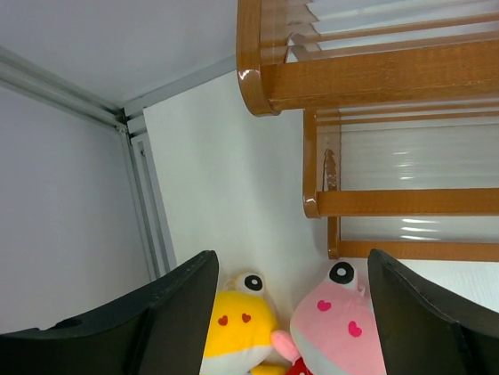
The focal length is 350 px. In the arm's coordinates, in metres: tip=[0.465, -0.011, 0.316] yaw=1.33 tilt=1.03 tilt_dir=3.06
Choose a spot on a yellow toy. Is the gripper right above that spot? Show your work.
Yellow toy: pixel (234, 374)
Where the gripper would land: (354, 261)
Error right in the picture ≈ -0.131 m
Error up in the picture ≈ -0.127 m
Picture right, in the arm's axes = (cos(yaw), sin(yaw)) = (cos(1.33), sin(1.33)) = (0.238, 0.971)
Picture up, in the arm's axes = (-sin(yaw), cos(yaw)) = (-0.971, 0.238)
Move = error right * picture right + error up * picture up = -0.131 * (0.238, 0.971) + (-0.127) * (-0.971, 0.238) = (0.092, -0.157) m
Target = tip + move = (0.465, -0.011) + (0.092, -0.157) = (0.557, -0.168) m
Distance to move = sqrt(0.092^2 + (-0.157)^2) = 0.182 m
Lined up (within 0.02 m)? 0.182 >= 0.02, so no
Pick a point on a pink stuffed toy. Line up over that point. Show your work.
Pink stuffed toy: pixel (333, 349)
Where the gripper would land: (354, 261)
Error right in the picture ≈ -0.015 m
Error up in the picture ≈ -0.086 m
Picture right, in the arm's axes = (cos(yaw), sin(yaw)) = (cos(1.33), sin(1.33)) = (0.238, 0.971)
Picture up, in the arm's axes = (-sin(yaw), cos(yaw)) = (-0.971, 0.238)
Move = error right * picture right + error up * picture up = -0.015 * (0.238, 0.971) + (-0.086) * (-0.971, 0.238) = (0.080, -0.035) m
Target = tip + move = (0.465, -0.011) + (0.080, -0.035) = (0.545, -0.046) m
Distance to move = sqrt(0.080^2 + (-0.035)^2) = 0.087 m
Lined up before the move (within 0.02 m)? 0.087 >= 0.02, so no
